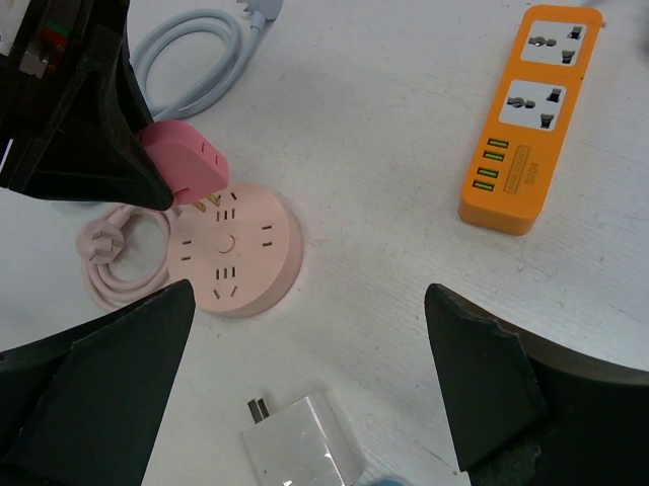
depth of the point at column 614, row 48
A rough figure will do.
about 28 cm
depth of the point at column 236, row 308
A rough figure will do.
about 27 cm
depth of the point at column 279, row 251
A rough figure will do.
about 28 cm
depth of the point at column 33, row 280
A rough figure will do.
about 37 cm
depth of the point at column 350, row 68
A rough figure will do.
about 34 cm
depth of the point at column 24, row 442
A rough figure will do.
about 7 cm
